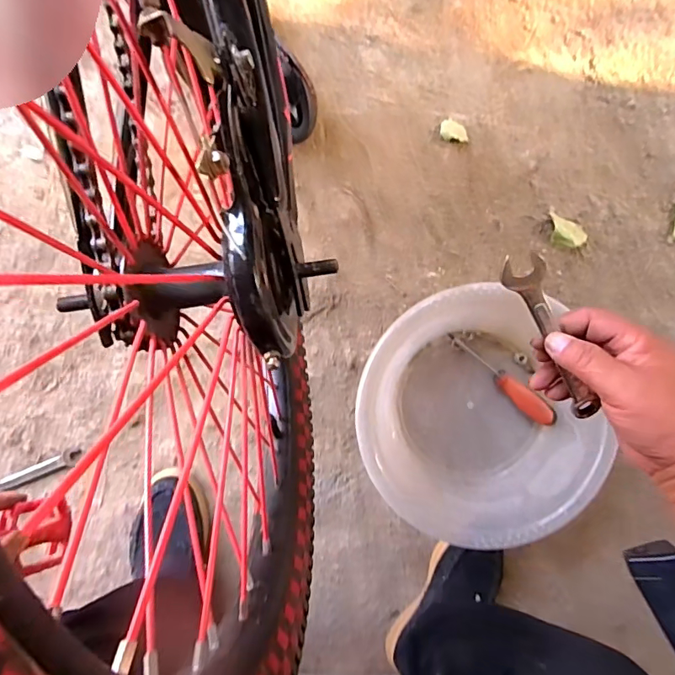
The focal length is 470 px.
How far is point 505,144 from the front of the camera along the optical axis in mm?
726

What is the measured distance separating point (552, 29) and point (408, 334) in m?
0.53

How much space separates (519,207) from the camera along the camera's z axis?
0.72 meters

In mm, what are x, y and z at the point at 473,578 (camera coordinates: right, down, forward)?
(199, 349, 660)

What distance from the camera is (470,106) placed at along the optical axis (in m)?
0.72

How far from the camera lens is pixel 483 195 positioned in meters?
0.73

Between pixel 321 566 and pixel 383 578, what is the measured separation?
97mm

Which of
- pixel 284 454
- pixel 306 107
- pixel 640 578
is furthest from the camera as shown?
pixel 306 107

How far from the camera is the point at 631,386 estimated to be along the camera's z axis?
0.28 metres

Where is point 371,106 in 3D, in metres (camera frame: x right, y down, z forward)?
(0.055, -0.349, 0.721)

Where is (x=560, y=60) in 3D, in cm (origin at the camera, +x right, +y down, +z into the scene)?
(34.5, -42.3, 71.3)

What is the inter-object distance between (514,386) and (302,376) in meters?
0.38

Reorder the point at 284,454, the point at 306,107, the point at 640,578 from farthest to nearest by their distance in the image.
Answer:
the point at 306,107 > the point at 284,454 > the point at 640,578

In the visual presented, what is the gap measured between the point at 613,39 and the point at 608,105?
94mm

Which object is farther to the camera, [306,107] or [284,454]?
[306,107]

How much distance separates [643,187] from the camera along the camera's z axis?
0.72 m

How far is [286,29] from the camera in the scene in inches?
27.76

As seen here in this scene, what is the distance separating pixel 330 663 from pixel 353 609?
8.9 centimetres

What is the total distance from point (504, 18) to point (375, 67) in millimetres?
208

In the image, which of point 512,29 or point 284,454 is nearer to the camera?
point 284,454

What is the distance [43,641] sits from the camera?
11.2cm

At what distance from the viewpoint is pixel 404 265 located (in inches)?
28.54
